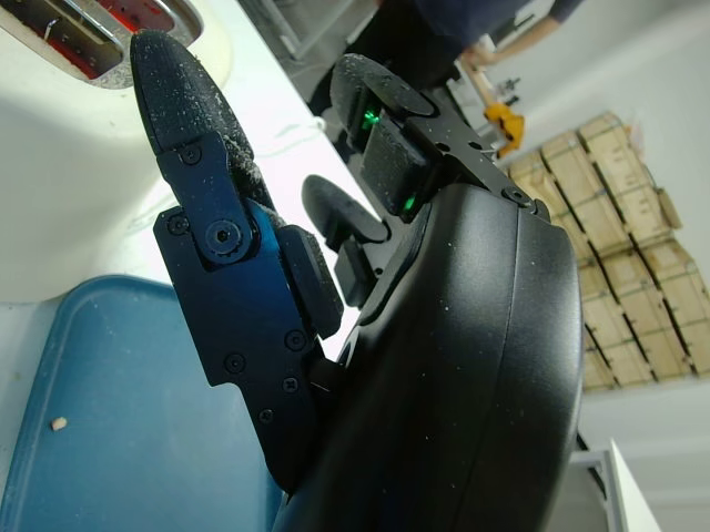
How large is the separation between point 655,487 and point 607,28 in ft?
13.901

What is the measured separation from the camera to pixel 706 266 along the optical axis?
275.8 centimetres

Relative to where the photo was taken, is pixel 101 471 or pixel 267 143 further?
pixel 267 143

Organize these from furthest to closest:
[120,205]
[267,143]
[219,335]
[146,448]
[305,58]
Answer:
1. [305,58]
2. [267,143]
3. [146,448]
4. [120,205]
5. [219,335]

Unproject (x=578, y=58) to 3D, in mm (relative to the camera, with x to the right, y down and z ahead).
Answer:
(2162, -1857, 3011)

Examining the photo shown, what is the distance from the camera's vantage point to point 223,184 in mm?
69

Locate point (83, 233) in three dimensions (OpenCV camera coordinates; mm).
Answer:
(-119, -12, 152)

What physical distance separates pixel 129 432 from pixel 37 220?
147 millimetres

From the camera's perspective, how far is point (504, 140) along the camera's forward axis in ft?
9.953

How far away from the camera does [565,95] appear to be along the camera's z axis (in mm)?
3060

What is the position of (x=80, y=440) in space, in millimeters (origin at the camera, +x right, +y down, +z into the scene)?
(-150, 103, 187)

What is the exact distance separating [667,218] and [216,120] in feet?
12.732

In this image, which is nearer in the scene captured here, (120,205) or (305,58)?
(120,205)

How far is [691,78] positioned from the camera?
2.695m

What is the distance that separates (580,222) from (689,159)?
0.980 m

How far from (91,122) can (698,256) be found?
13.503 feet

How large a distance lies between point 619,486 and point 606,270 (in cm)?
236.2

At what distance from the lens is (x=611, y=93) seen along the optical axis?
2.928 meters

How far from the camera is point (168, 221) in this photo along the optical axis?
0.235ft

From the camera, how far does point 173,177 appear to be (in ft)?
0.227

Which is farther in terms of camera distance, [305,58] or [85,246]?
[305,58]

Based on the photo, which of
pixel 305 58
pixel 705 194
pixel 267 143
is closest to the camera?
pixel 267 143

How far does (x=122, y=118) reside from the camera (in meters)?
0.106
